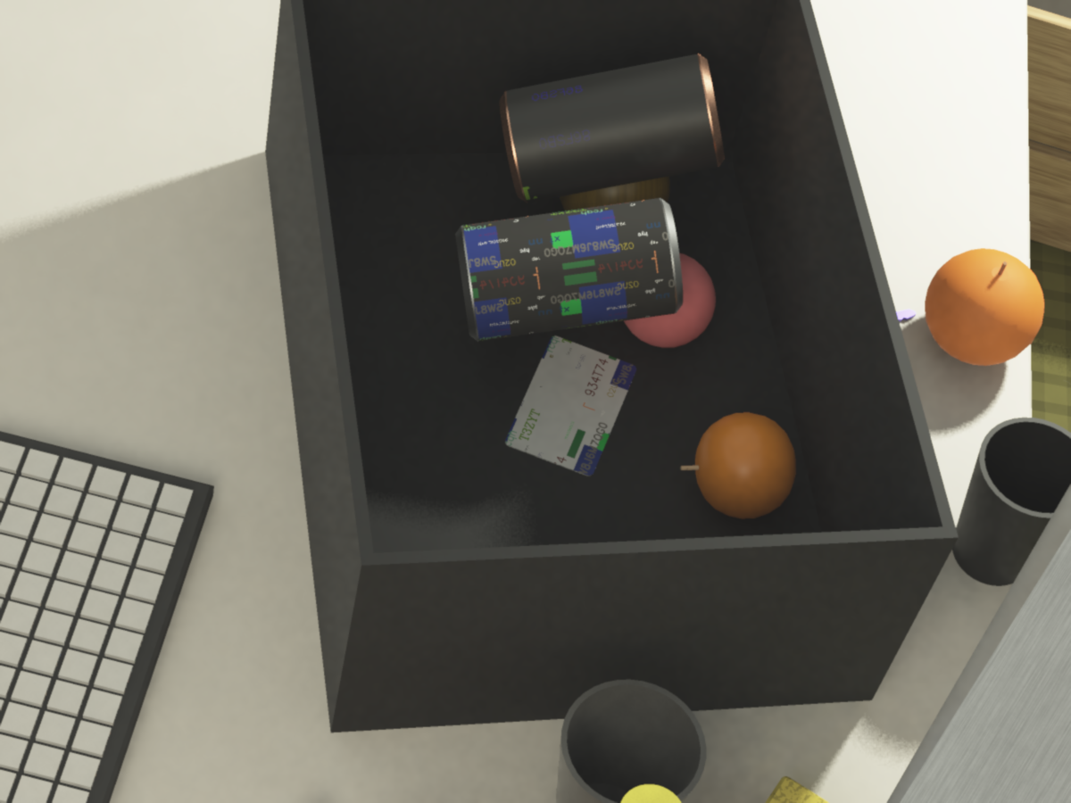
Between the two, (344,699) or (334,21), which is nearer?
(344,699)

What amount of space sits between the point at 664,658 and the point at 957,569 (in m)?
0.224

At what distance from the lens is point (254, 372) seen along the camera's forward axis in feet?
4.921

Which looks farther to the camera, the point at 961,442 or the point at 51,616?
the point at 961,442

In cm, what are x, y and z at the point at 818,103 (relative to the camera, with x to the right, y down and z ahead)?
(16.0, -16.9, 147.1)

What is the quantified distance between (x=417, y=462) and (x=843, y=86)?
1.391 ft

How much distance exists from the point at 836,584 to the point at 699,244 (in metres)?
0.342

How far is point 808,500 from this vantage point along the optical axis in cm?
150.3

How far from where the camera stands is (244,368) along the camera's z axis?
59.07 inches

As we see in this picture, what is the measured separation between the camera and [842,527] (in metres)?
1.456

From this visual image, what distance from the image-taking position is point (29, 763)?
4.331 feet

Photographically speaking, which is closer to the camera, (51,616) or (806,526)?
(51,616)

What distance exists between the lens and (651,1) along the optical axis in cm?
152.4

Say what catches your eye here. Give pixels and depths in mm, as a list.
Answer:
- card (571, 406): 1515 mm

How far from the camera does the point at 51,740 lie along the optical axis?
132.9 cm

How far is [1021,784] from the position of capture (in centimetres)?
72.1

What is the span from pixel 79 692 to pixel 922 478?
44.7 centimetres

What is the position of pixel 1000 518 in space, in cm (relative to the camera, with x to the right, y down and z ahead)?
(25.6, 6.4, 143.0)
